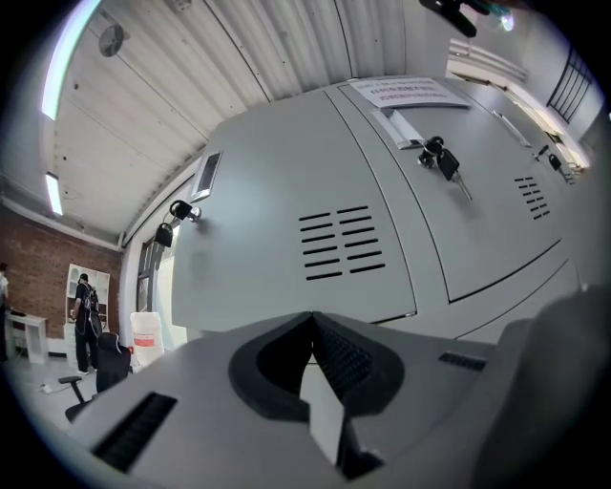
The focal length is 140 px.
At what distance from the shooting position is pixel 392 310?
10.0 cm

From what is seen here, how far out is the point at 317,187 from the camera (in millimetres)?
150

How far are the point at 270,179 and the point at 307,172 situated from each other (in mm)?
47

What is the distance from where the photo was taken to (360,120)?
169 millimetres

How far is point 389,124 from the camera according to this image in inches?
5.95

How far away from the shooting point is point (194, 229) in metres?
0.178

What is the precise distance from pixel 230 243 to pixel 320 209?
0.358ft

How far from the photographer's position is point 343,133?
0.170 meters

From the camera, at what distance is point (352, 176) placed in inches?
5.73

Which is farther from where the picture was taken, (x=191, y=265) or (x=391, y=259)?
(x=191, y=265)

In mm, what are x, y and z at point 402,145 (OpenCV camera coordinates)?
(114, -118, 136)

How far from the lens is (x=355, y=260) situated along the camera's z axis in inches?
4.75

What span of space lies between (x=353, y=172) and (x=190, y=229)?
9.28 inches

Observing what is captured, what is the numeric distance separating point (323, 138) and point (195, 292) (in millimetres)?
269

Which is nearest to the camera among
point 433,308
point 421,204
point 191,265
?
point 433,308

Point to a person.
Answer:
[84, 308]

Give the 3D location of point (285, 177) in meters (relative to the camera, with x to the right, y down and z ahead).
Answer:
(-0.027, -0.080, 0.164)

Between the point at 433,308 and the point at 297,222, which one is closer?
the point at 433,308
